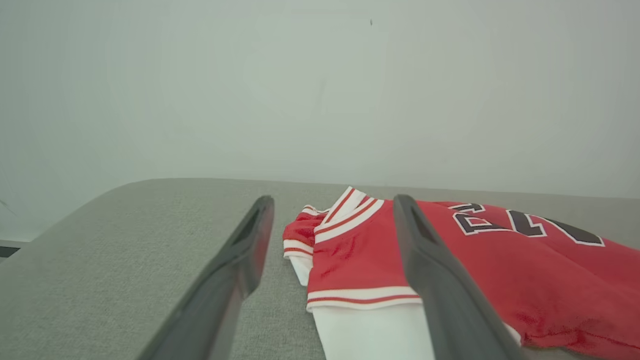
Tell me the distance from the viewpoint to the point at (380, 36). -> approx. 54.3 centimetres
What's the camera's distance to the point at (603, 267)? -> approx. 23.8 centimetres
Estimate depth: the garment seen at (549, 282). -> approx. 21.6 centimetres
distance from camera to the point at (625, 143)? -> approx. 58.4 centimetres
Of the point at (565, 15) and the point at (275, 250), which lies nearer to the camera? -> the point at (275, 250)
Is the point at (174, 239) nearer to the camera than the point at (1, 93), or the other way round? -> the point at (174, 239)
